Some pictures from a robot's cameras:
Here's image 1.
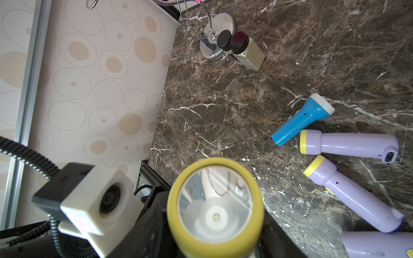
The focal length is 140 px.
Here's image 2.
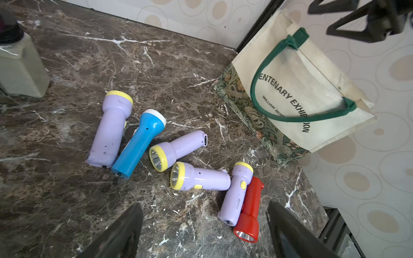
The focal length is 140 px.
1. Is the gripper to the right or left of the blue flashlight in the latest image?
right
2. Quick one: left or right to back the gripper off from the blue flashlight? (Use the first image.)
left
